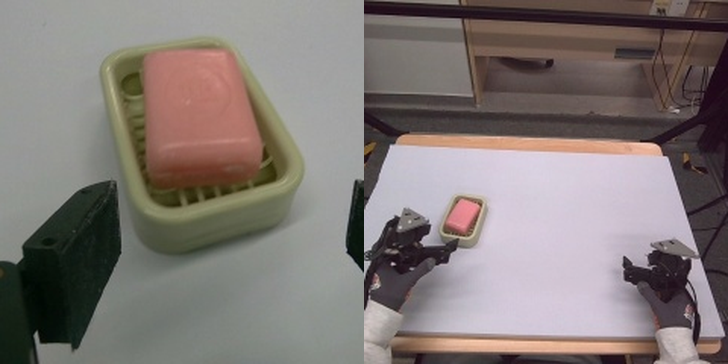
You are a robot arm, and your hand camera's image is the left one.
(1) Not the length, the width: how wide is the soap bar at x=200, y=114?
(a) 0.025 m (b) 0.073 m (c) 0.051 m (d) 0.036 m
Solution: (c)
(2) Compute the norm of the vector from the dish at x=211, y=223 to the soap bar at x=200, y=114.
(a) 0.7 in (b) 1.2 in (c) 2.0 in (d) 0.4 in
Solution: (c)
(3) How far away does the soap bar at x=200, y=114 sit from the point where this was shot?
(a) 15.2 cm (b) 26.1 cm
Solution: (a)
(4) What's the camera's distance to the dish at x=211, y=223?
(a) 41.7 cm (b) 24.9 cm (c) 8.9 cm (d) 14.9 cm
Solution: (d)
